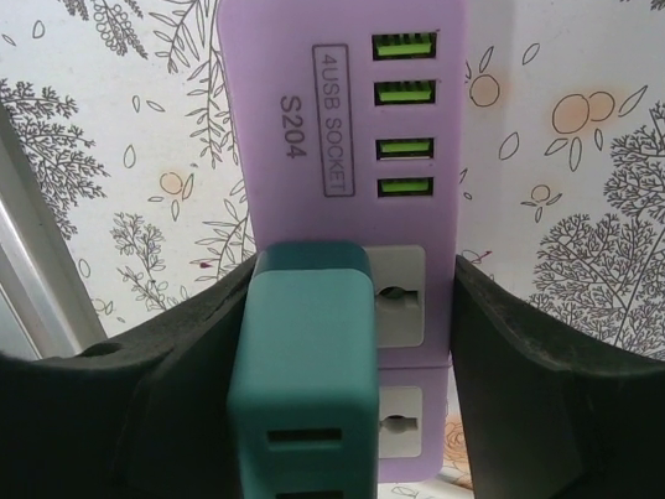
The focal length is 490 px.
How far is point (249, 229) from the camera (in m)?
0.16
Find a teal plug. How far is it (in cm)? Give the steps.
Position in the image: (302, 403)
Endpoints: (234, 370), (375, 370)
Span in the image = 375 - 234 = 141 px
True span ≈ 2.5 cm
Distance from the camera = focal length * true span / span in the image = 490 * 2.5 / 141 = 8.7 cm
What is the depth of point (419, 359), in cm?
13.1
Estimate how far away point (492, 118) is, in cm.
13.3
